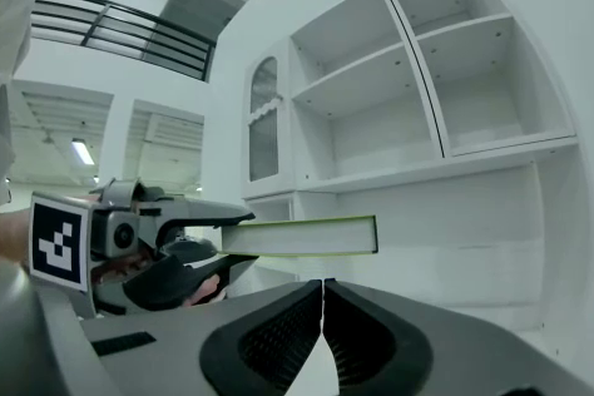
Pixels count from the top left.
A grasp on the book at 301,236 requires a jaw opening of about 1.1 inches.
